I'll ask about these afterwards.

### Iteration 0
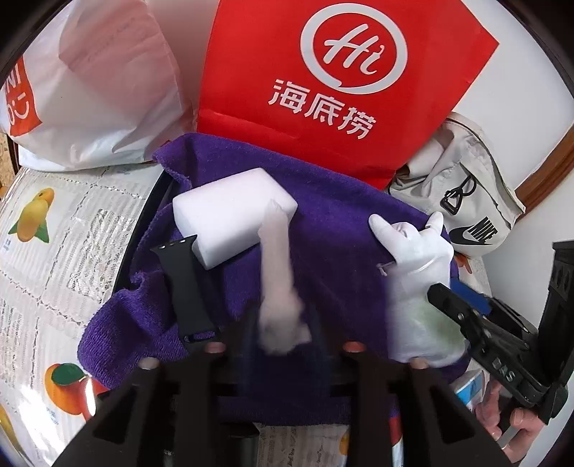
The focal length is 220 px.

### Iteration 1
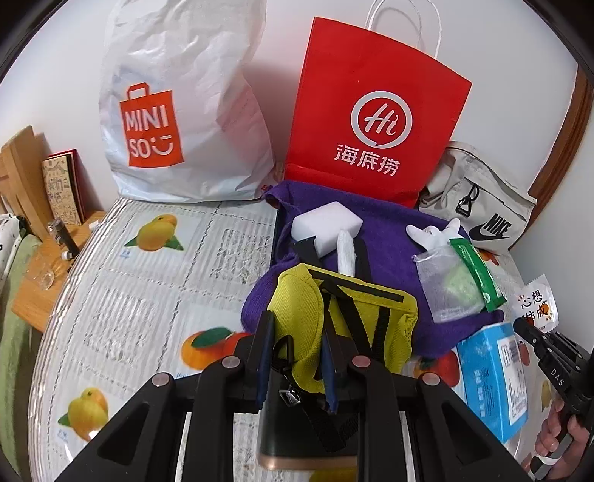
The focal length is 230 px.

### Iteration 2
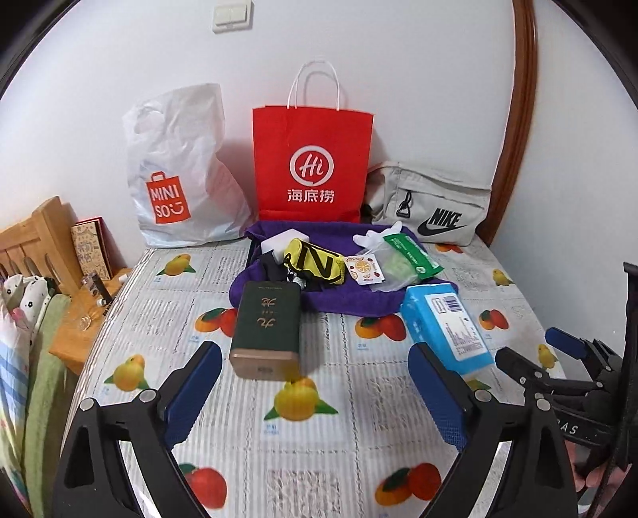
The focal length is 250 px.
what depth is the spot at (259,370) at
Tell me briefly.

Maybe 0.271m.

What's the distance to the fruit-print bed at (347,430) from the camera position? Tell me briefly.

About 0.248m from the camera.

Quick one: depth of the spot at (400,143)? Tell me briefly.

I'd say 0.536m.

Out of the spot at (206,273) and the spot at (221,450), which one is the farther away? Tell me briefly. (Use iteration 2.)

Probably the spot at (206,273).

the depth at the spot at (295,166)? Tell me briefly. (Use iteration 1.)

0.338m from the camera.

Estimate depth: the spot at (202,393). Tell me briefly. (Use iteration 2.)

About 0.087m from the camera.

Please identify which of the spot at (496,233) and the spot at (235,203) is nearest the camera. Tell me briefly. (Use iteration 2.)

The spot at (235,203), it seems.

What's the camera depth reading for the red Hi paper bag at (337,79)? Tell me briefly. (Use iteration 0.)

About 0.136m.

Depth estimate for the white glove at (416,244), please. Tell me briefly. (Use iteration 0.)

I'd estimate 0.193m.

